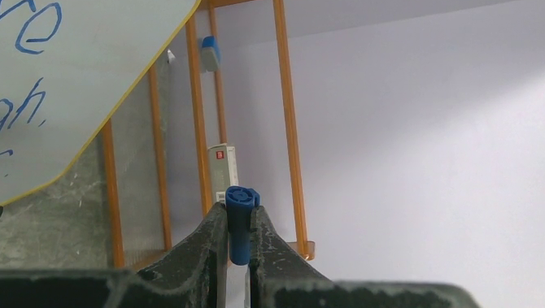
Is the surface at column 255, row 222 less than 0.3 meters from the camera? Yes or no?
Yes
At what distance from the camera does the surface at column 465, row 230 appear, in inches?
About 27.6 inches
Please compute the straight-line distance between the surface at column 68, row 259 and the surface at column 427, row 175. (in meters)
About 0.662 meters
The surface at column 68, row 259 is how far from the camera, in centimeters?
About 43.9 centimeters
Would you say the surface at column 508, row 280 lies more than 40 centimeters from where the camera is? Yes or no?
Yes
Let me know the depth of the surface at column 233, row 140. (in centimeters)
About 80.7 centimeters
